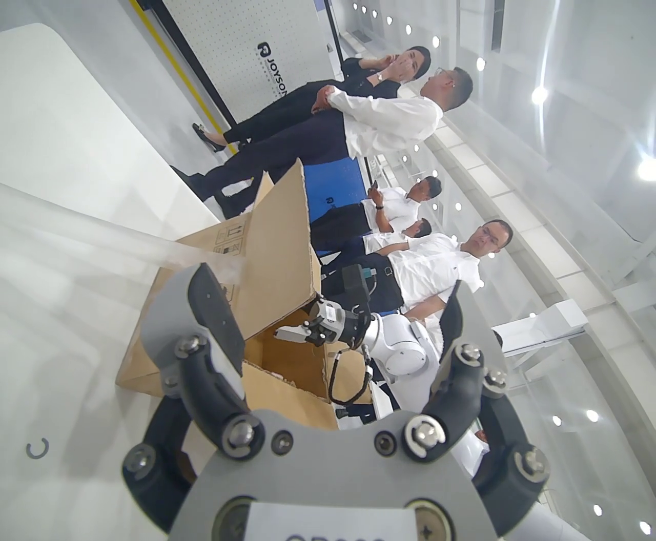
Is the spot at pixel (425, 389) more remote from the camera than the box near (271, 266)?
Yes

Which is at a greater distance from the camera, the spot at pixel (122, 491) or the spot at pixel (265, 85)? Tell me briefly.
Probably the spot at pixel (265, 85).

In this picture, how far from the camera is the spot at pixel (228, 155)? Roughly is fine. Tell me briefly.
It's about 210cm away.

